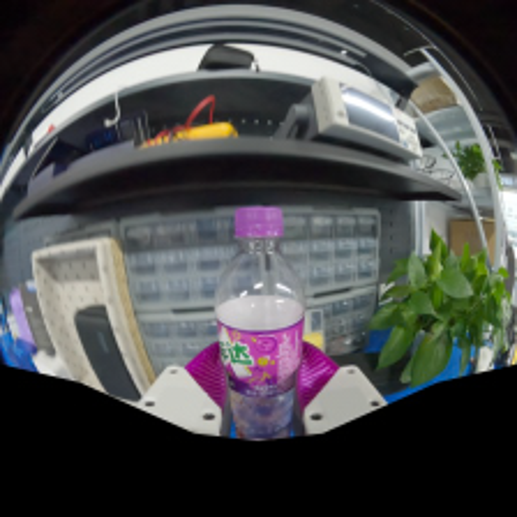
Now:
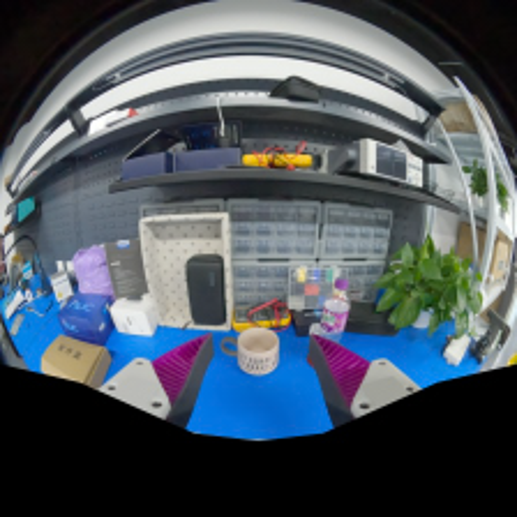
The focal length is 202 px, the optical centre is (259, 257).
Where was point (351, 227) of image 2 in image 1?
[321, 242]
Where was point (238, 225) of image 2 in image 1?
[137, 257]
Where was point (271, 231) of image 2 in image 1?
[187, 264]
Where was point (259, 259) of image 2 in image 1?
[175, 310]
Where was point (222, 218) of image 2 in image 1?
[95, 246]
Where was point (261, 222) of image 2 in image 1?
[170, 251]
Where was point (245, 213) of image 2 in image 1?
[144, 238]
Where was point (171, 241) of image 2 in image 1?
[67, 284]
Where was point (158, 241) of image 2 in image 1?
[57, 284]
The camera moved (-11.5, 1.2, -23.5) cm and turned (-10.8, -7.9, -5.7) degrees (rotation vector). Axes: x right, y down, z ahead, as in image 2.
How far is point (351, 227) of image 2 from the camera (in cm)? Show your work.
Match in image 1: (321, 242)
Lens distortion: too large to triangulate
Depth by eye ≈ 59.8 cm
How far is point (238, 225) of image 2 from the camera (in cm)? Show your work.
Match in image 1: (137, 257)
Lens distortion: too large to triangulate
Depth by eye ≈ 57.9 cm
